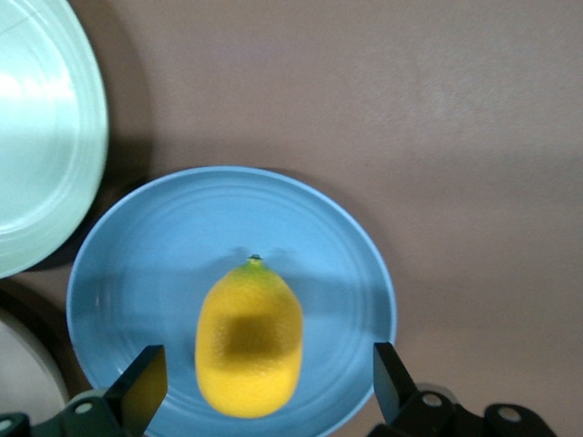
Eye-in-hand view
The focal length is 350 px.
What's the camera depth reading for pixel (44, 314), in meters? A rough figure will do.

0.24 meters

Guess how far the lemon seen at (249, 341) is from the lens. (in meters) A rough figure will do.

0.17 meters

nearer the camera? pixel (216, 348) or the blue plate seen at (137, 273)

Pixel (216, 348)

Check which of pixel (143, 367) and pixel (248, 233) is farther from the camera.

Pixel (248, 233)

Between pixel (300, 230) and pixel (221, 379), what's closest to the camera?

Pixel (221, 379)

